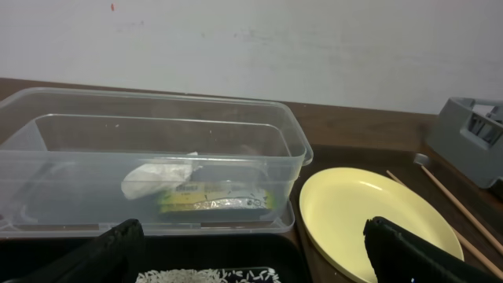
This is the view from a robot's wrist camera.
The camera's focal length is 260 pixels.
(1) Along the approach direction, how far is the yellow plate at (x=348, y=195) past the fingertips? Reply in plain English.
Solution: 0.22m from the fingertips.
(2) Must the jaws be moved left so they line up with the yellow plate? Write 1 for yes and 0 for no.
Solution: 0
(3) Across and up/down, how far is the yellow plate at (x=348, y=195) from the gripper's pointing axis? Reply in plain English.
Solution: It's 0.13m to the right and 0.15m down.
